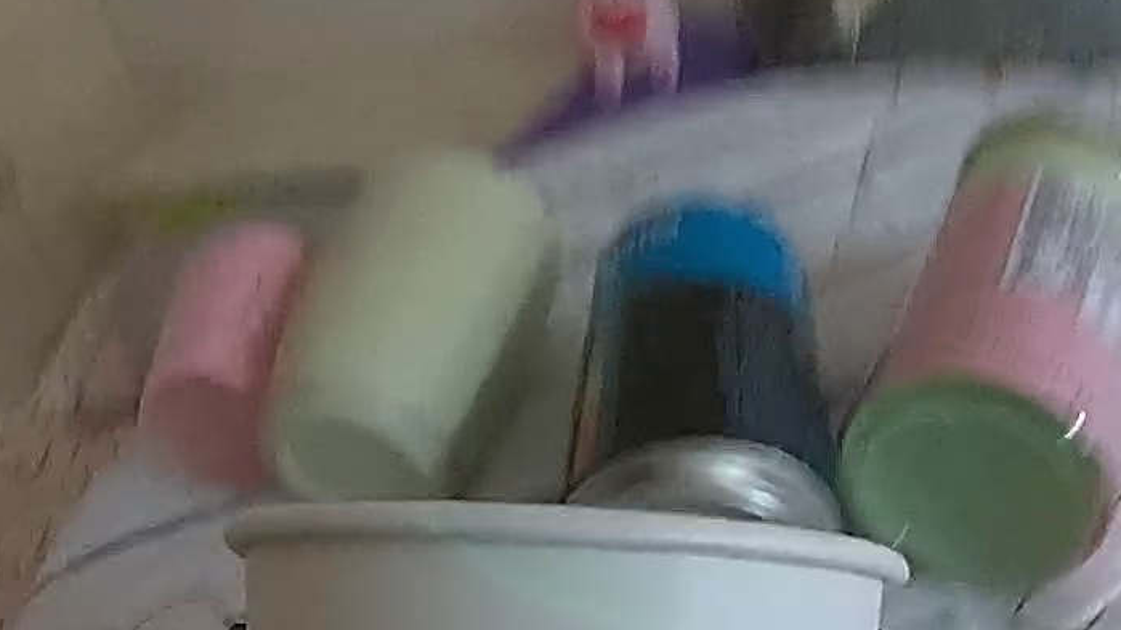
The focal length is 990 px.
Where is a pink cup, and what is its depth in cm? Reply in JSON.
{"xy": [209, 379], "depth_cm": 29.9}
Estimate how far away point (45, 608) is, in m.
0.297
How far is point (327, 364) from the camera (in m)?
0.267
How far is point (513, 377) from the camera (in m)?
0.303
